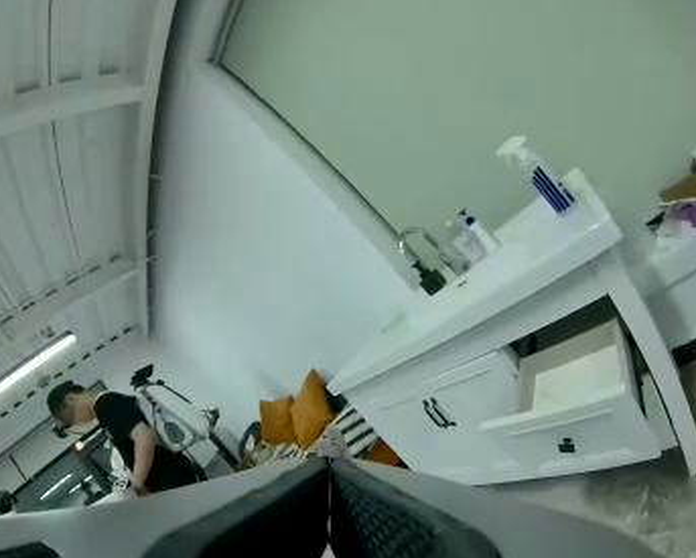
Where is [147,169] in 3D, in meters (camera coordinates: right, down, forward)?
(-1.473, -0.843, 1.984)

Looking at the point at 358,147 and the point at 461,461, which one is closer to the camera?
the point at 461,461

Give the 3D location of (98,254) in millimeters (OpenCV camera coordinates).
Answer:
(-2367, -282, 2434)

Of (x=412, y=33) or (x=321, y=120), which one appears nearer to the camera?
(x=412, y=33)

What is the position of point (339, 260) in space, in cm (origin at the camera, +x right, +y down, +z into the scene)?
(-4.0, -9.0, 150.3)

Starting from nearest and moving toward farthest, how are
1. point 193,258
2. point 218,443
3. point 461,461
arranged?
1. point 461,461
2. point 193,258
3. point 218,443

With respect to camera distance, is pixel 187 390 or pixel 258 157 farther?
pixel 187 390

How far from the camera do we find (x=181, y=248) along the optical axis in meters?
2.40

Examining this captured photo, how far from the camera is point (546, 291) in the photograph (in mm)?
575

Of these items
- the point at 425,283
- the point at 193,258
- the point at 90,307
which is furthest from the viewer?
the point at 90,307

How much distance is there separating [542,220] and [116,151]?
258.4 centimetres

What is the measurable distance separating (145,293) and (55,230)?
150.0cm

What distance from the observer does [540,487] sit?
864mm

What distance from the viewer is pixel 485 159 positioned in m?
1.11

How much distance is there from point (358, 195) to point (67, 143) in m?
1.88

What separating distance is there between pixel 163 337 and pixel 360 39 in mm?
4311

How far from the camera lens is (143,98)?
1516 millimetres

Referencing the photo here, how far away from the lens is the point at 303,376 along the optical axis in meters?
2.17

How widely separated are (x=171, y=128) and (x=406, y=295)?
1868 millimetres

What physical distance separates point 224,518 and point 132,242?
3.29 metres

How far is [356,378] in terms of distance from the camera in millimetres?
996

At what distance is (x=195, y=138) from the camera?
1.71 metres

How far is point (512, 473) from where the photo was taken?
2.737 ft
